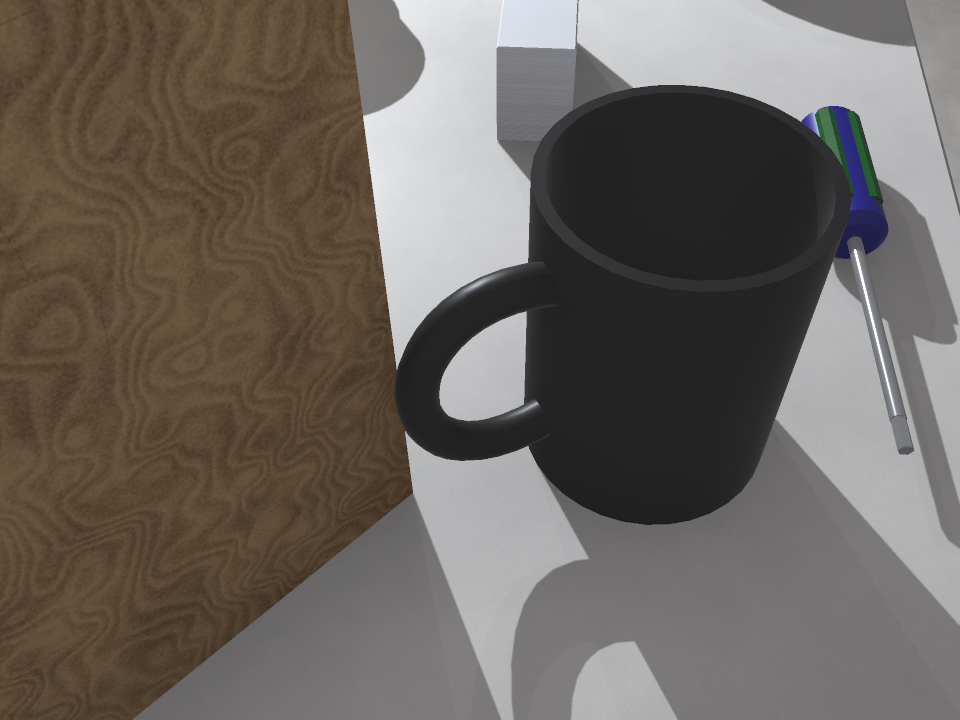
the block seen at x=535, y=66 vs the mug seen at x=631, y=343 farther: block
d(the surface at x=884, y=562, the surface at x=368, y=110) (metres): 0.236
spatial distance the block seen at x=535, y=66 to the surface at x=151, y=32 (metres): 0.215
